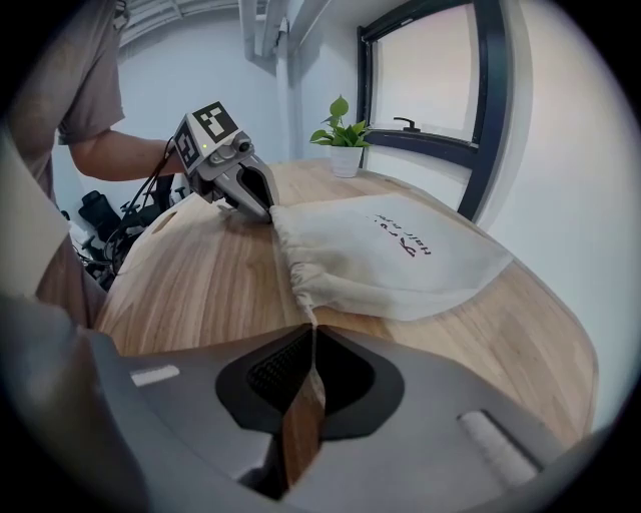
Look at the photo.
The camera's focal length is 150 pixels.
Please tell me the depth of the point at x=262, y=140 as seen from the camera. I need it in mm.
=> approximately 1475 millimeters
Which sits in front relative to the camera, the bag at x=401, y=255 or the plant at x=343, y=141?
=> the bag
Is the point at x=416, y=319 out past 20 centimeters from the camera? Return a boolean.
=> false
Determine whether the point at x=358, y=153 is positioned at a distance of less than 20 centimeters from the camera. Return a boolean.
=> false
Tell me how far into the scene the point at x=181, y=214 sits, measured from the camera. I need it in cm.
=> approximately 30.4 centimeters
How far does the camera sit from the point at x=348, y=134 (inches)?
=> approximately 14.7 inches
